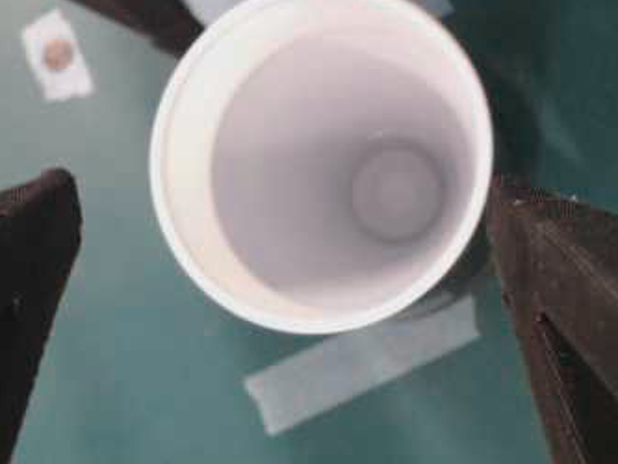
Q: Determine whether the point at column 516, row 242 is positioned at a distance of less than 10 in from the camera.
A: yes
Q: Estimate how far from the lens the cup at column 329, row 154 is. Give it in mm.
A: roughly 326 mm
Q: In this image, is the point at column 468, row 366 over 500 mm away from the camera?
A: no
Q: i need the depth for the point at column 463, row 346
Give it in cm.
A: roughly 33.7 cm
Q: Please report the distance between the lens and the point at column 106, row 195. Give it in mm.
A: roughly 376 mm
